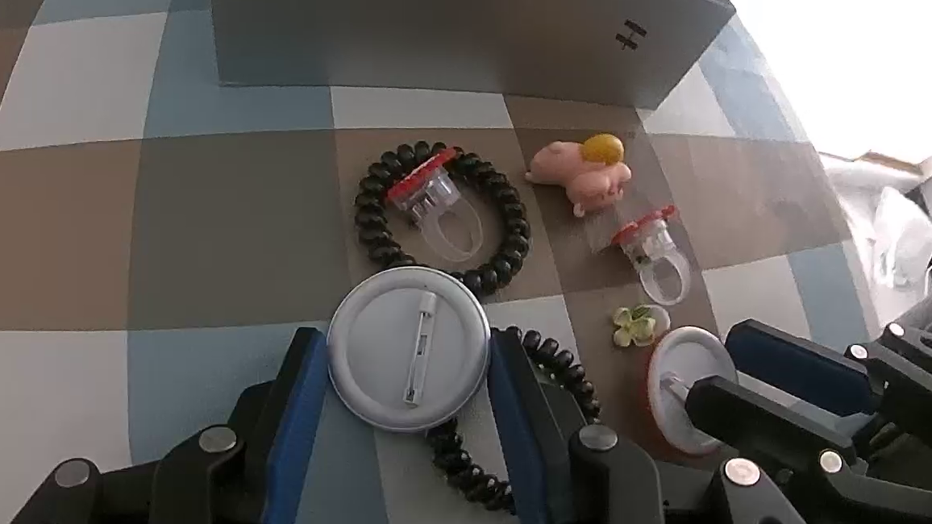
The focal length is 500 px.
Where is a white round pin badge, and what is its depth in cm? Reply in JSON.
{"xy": [409, 344], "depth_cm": 12.1}
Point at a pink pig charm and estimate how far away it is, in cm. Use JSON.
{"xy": [583, 171], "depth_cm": 15.0}
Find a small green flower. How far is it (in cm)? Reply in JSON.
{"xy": [635, 324], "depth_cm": 14.1}
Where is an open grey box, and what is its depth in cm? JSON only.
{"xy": [446, 38], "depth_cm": 15.1}
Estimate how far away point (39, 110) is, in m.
0.138
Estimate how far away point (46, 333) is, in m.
0.110
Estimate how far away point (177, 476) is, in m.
0.066
